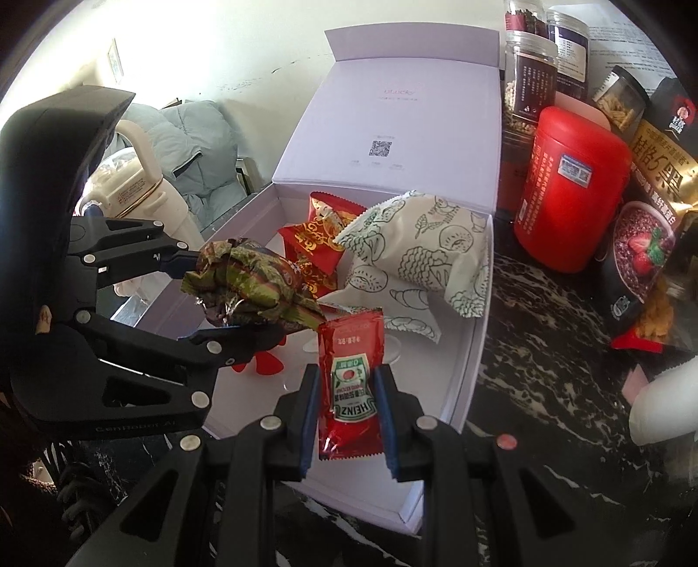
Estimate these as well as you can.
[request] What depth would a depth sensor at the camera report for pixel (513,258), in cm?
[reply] Approximately 23.4 centimetres.
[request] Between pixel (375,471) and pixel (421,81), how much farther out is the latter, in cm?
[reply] 8.0 centimetres.
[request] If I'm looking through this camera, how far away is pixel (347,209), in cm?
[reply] I'd estimate 22.9 centimetres.
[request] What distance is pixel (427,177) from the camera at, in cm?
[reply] 20.7 centimetres or so.
